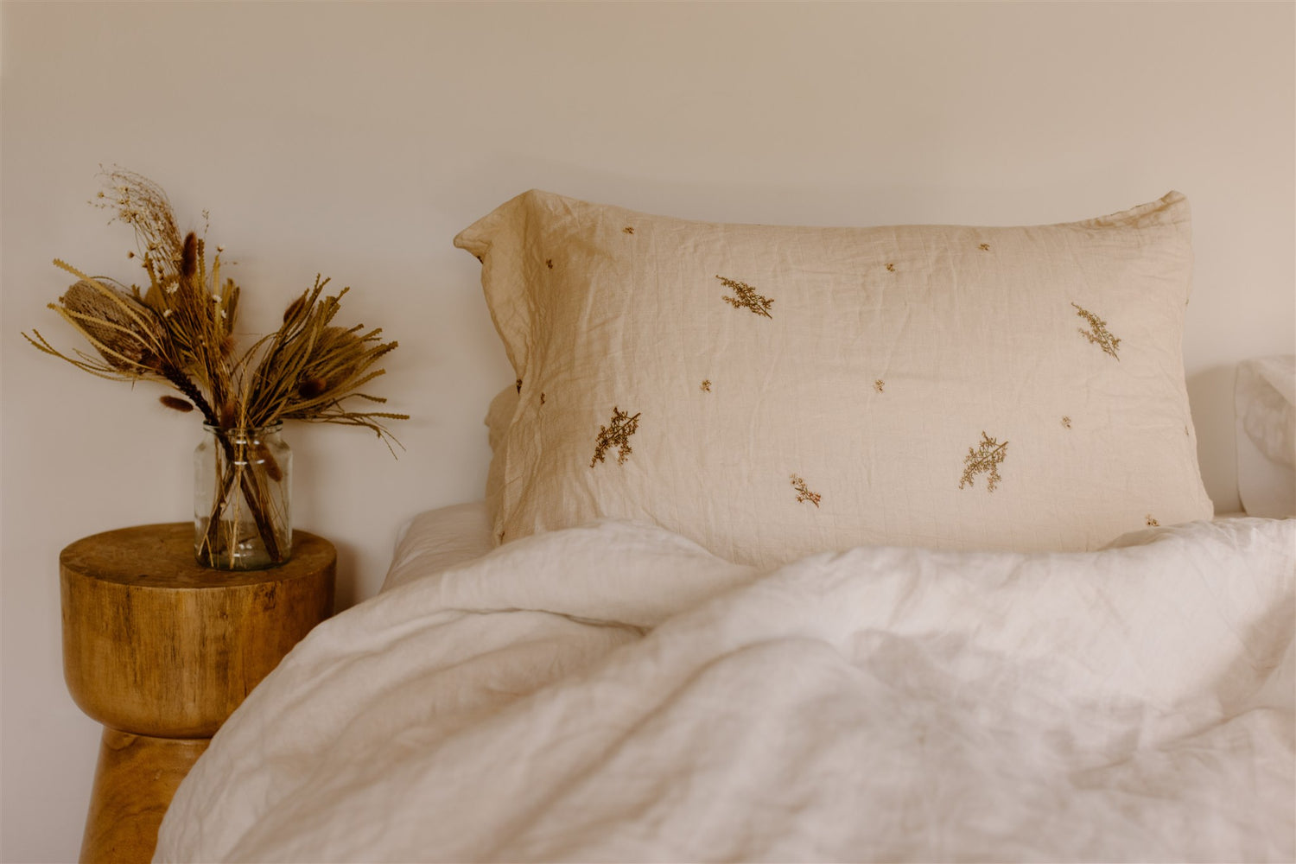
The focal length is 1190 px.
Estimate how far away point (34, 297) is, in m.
1.441
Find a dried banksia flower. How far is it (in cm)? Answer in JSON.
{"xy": [113, 324], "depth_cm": 127.1}
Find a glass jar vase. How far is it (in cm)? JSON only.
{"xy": [243, 498], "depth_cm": 132.4}
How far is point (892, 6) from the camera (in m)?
1.559
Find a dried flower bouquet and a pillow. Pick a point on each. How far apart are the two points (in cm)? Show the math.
Dried flower bouquet: pixel (214, 363), depth ≈ 130.7 cm
Pillow: pixel (844, 378), depth ≈ 109.5 cm
Difference across the image ≈ 66.0 cm
Depth difference = 130.7 − 109.5 = 21.2 cm
Distance = √(difference across the image² + depth difference²) = √(66.0² + 21.2²) = 69.3 cm
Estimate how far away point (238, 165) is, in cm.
145.7
